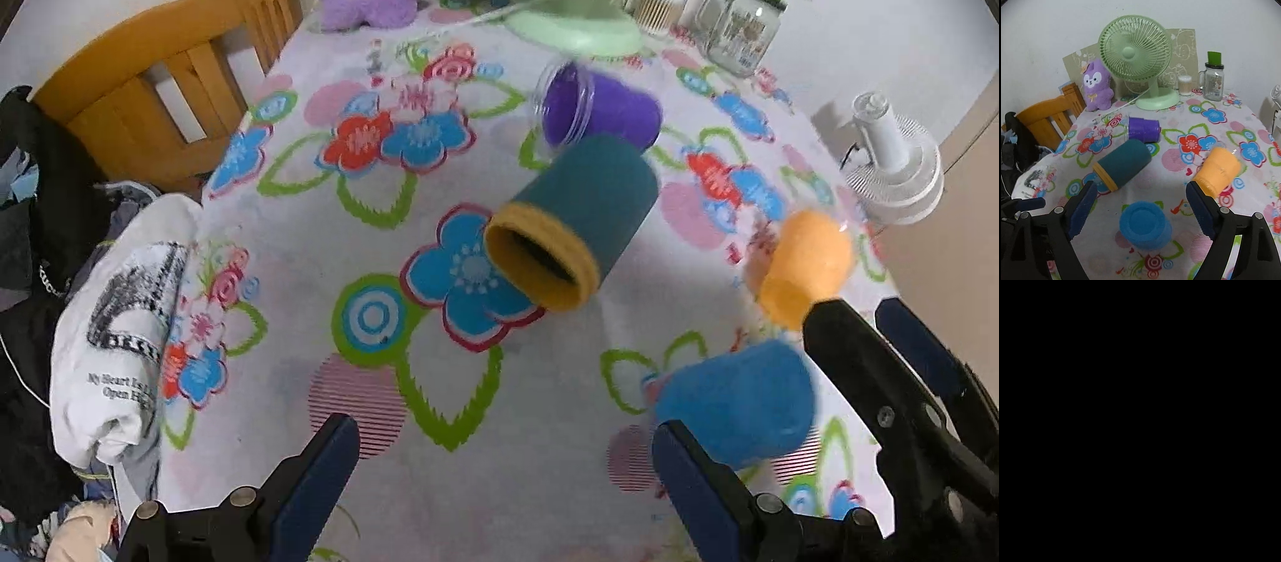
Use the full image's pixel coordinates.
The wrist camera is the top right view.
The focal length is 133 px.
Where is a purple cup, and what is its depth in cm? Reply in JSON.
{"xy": [1143, 130], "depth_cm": 29.2}
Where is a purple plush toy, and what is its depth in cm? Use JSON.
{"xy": [1097, 86], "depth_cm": 46.4}
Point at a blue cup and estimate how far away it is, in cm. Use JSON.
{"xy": [1145, 226], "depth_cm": 12.3}
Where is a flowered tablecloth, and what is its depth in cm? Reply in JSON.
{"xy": [1207, 134], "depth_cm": 31.3}
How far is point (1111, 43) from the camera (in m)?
0.27
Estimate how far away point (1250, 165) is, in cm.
21.8
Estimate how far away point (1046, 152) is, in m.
0.79
